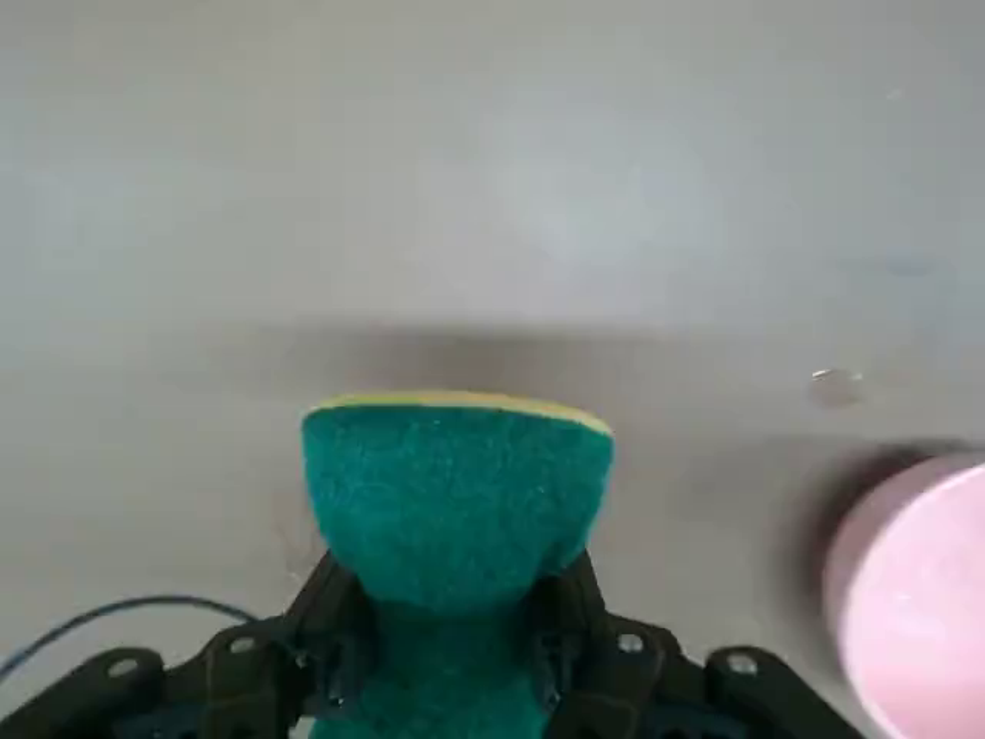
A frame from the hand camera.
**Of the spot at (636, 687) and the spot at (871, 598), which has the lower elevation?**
spot at (871, 598)

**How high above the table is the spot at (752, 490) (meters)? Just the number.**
0.000

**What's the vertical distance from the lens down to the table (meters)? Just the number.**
0.278

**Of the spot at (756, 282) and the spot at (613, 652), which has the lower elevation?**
spot at (756, 282)

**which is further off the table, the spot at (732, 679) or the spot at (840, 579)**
spot at (732, 679)

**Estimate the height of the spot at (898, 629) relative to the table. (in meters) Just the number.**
0.021

